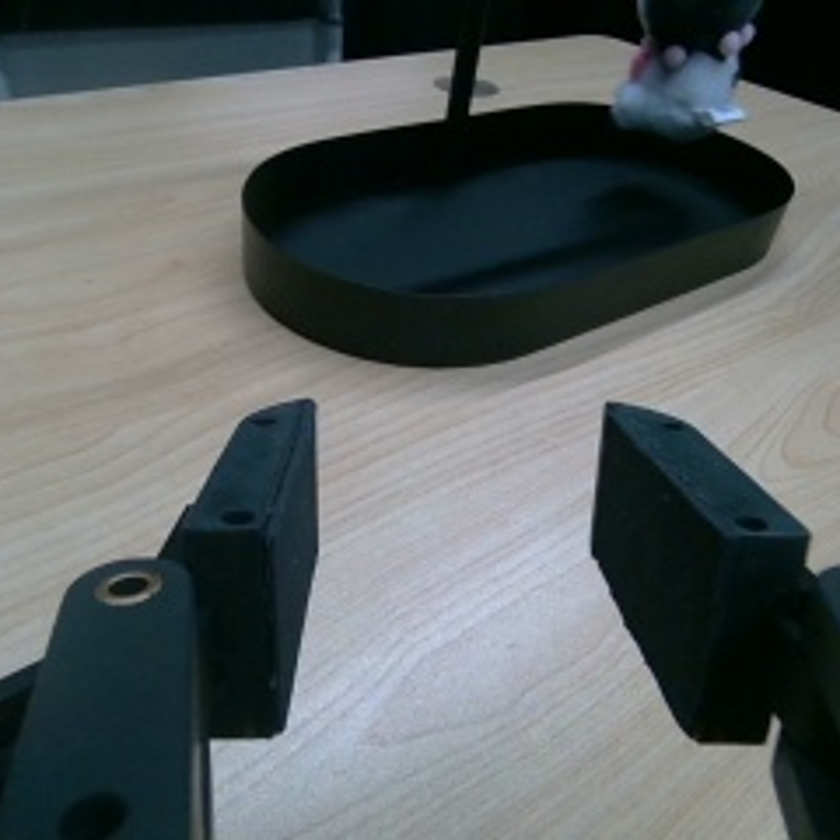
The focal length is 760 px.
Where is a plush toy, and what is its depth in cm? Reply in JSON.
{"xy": [677, 96], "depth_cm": 39.2}
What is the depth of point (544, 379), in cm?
28.4
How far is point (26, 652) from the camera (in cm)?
18.2
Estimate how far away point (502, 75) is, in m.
0.601
